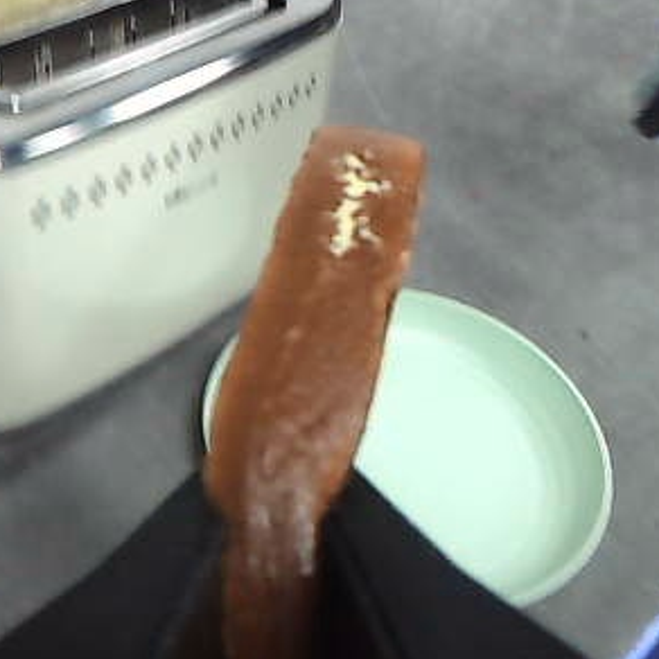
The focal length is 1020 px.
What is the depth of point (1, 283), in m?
0.41
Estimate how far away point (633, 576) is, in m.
0.48
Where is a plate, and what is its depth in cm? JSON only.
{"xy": [484, 441], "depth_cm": 52.3}
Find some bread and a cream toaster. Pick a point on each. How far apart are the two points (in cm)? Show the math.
Bread: at (314, 341), depth ≈ 11.1 cm
Cream toaster: at (57, 181), depth ≈ 39.6 cm
Difference across the image ≈ 9.8 cm
Depth difference = 39.6 - 11.1 = 28.5 cm
Total distance = sqrt(difference across the image^2 + depth difference^2) = sqrt(9.8^2 + 28.5^2) = 30.1 cm
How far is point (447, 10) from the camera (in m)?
0.88
